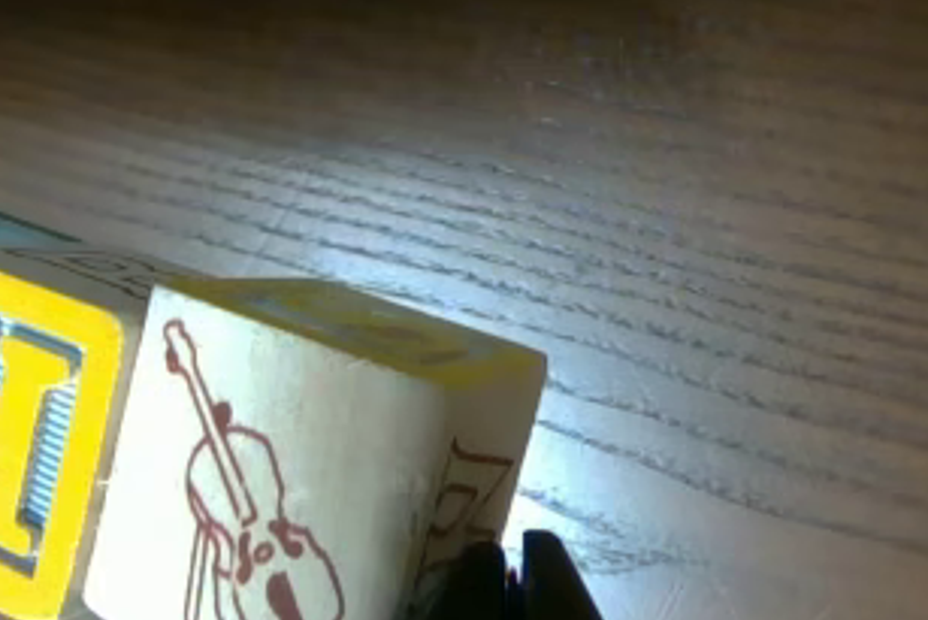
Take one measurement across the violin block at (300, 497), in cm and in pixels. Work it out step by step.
Physical span ~ 3.4 cm
Edges: (119, 443), (463, 547)
Span in the image = sqrt((463 - 119)**2 + (547 - 443)**2) = 359 px
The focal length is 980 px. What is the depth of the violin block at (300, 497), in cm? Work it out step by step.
Depth = focal length * physical span / span in the image = 980 * 3.4 / 359 = 9.3 cm
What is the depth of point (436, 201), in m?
0.18
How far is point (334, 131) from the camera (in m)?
0.18
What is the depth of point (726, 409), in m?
0.18
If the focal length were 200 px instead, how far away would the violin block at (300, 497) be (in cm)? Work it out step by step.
Depth = focal length * physical span / span in the image = 200 * 3.4 / 359 = 1.9 cm
